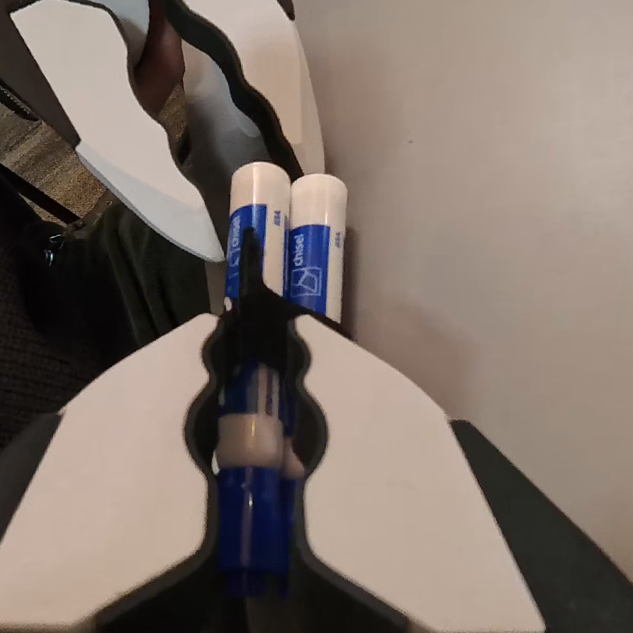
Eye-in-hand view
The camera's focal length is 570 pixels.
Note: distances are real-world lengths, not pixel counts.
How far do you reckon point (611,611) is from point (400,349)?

10 cm

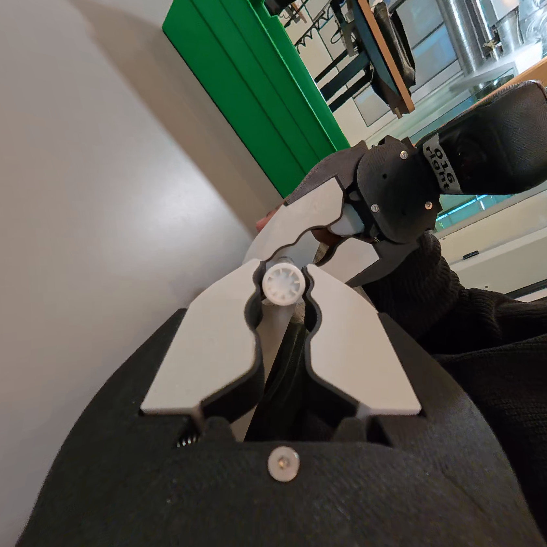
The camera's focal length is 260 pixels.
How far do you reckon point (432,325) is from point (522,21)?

494 cm

